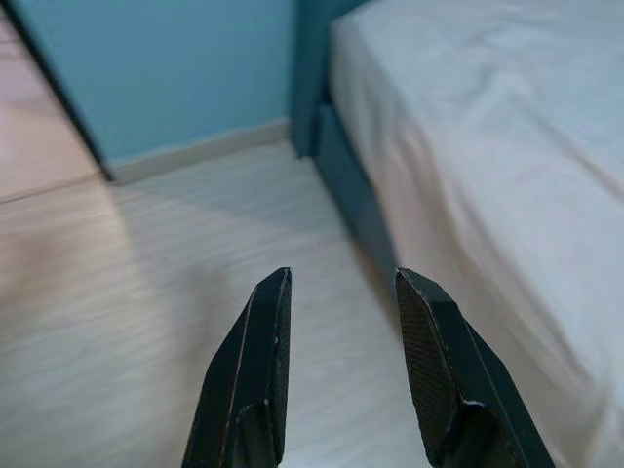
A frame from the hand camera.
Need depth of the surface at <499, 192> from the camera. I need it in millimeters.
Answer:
512 mm
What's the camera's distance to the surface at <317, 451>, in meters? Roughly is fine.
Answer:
0.75 m
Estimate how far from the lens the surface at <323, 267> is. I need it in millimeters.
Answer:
877 mm
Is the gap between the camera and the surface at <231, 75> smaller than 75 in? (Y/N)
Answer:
Y
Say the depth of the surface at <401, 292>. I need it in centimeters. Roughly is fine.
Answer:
10 cm
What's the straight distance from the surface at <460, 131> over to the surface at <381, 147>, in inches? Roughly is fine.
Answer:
5 in
